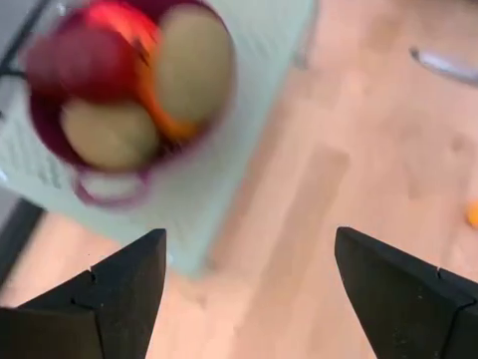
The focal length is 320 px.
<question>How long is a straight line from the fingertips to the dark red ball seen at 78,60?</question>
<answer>15.6 cm.</answer>
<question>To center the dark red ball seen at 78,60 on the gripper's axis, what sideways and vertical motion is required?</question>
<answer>9.5 cm left, 5.9 cm up.</answer>
